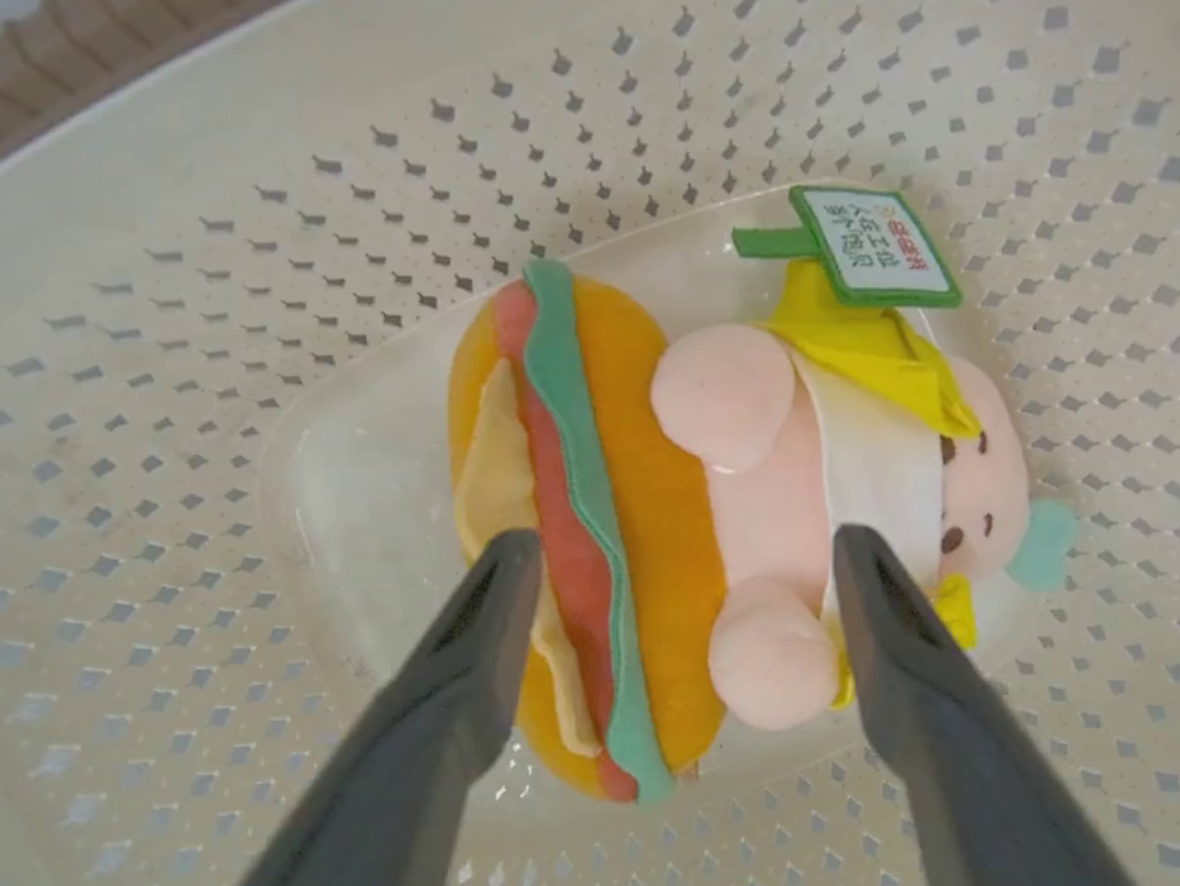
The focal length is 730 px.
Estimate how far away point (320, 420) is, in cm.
24.8
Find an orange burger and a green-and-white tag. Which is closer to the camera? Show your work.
Orange burger: at (623, 497), depth: about 17.4 cm
Green-and-white tag: at (875, 244), depth: about 20.4 cm
Compare the depths: 17.4 < 20.4
Closer: orange burger
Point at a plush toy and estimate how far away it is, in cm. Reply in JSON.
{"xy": [711, 527], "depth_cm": 18.1}
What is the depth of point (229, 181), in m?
0.139
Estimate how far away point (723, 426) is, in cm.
17.6
